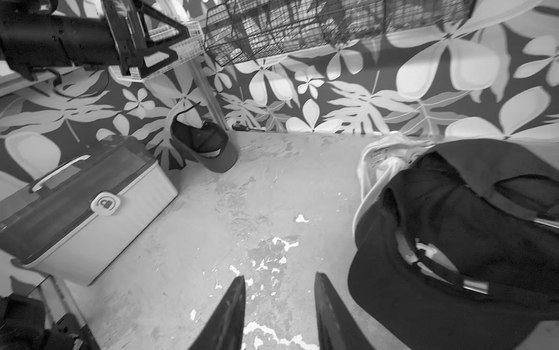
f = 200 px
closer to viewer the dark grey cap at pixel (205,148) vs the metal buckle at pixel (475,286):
metal buckle
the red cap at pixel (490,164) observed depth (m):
0.262
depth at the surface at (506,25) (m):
0.370
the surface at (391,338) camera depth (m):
0.273
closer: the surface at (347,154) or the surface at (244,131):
surface at (347,154)
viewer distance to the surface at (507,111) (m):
0.444
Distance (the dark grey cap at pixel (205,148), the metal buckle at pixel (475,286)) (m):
0.827
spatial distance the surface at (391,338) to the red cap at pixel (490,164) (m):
0.259
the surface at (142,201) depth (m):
0.558
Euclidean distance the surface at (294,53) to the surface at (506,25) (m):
0.451
